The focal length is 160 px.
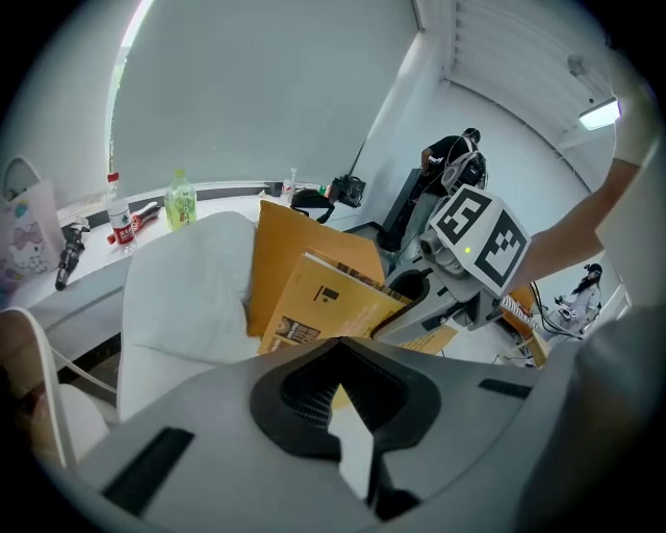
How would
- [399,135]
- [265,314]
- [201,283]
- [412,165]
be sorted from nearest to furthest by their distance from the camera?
[201,283] → [265,314] → [399,135] → [412,165]

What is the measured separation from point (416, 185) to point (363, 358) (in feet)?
6.186

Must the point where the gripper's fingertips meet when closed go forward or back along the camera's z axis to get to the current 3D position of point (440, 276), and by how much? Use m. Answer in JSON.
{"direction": "forward", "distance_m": 0.035}

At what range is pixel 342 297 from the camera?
0.160 metres

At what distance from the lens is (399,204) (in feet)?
5.756

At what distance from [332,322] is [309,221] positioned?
409mm

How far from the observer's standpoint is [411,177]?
5.268 ft

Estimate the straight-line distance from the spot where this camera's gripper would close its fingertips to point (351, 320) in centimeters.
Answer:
6.4

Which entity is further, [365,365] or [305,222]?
[305,222]

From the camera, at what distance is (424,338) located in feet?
0.591

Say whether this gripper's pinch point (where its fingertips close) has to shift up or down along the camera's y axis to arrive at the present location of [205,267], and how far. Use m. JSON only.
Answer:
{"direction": "up", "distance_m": 0.045}

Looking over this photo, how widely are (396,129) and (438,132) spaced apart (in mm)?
1044

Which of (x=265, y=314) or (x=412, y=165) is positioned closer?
(x=265, y=314)

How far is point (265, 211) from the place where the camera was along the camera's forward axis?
44.3cm

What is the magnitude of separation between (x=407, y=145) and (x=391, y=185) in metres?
0.609

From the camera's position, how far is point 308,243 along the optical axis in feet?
1.533

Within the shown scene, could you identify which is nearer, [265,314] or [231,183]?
[265,314]

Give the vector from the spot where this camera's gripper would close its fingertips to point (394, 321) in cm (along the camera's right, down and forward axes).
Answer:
(5.7, 1.1, 5.1)

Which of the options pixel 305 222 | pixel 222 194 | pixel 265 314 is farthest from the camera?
pixel 222 194

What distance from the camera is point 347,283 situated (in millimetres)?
154

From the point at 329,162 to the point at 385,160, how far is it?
2.260ft

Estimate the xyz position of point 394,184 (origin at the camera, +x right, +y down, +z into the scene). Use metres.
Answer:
(0.866, -1.147, 2.084)

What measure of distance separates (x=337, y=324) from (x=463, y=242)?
0.491ft

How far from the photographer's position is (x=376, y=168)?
1.387 m

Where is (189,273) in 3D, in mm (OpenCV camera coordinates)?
(-264, 19, 225)

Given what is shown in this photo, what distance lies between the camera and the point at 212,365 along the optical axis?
0.688ft

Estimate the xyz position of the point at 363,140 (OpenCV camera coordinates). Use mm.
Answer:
(262, -1153, 1240)
